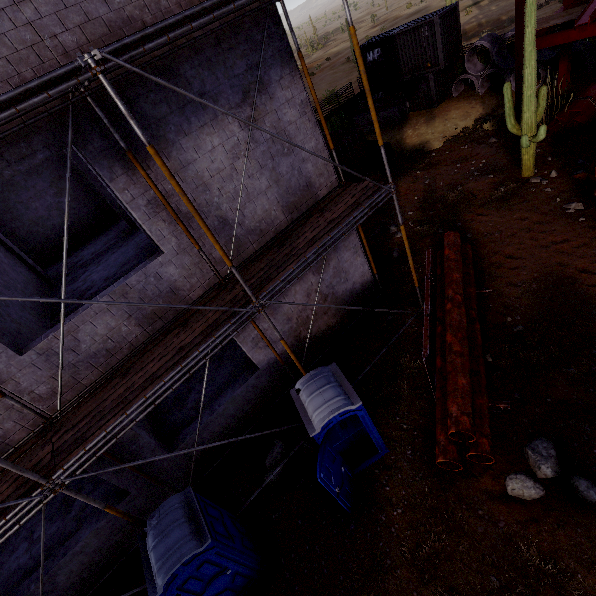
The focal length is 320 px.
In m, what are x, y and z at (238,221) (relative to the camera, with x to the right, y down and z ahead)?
(-1.31, -1.70, 7.00)

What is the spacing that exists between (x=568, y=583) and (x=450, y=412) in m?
2.75

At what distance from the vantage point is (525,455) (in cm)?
625

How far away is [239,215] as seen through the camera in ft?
22.9

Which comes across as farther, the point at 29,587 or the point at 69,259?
the point at 69,259

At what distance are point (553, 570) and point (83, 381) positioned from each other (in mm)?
8501

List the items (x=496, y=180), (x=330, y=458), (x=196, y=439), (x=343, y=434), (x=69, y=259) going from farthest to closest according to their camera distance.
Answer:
(x=69, y=259) → (x=496, y=180) → (x=196, y=439) → (x=343, y=434) → (x=330, y=458)

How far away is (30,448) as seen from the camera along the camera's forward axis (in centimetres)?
577

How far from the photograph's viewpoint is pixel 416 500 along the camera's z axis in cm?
643

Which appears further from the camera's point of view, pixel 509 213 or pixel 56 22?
pixel 509 213

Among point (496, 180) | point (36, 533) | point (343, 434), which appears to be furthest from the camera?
point (496, 180)

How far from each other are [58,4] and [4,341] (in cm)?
515

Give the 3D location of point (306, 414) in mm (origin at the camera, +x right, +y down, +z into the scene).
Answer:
(162, 2254, 6294)

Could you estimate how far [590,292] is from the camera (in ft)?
26.3

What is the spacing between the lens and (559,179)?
1150 centimetres

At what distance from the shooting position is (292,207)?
7711mm

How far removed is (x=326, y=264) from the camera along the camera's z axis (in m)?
8.94

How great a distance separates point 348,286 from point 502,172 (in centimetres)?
907

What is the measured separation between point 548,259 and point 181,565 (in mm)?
11351

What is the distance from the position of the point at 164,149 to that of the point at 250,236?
2409 millimetres

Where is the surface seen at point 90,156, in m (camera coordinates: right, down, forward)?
(-3.37, -2.31, 5.15)

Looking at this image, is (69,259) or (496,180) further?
(69,259)

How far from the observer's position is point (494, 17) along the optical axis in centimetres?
4529
